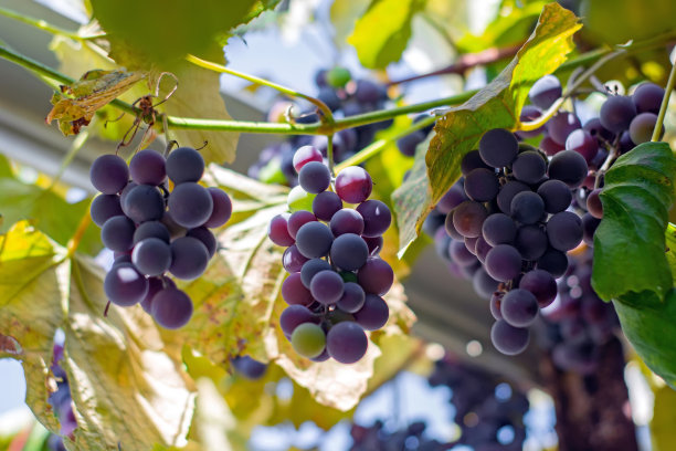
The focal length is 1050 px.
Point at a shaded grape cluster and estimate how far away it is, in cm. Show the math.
Location: (333, 261)
Edges: (315, 148), (337, 360)
Apparent size = √((337 − 315)² + (360 − 148)²) = 213 px
Physical size ≈ 9.0 cm
Distance = focal length × physical size / apparent size = 1050 × 9.0 / 213 = 44.4 cm
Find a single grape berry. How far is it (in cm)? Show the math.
Location: (498, 147)
Edges: (481, 156), (516, 138)
Apparent size = √((516 − 481)² + (156 − 138)²) = 39 px
Physical size ≈ 1.7 cm
Distance = focal length × physical size / apparent size = 1050 × 1.7 / 39 = 45.8 cm
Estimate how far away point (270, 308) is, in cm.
58.3
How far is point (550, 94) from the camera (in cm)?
52.2
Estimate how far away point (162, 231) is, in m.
0.436
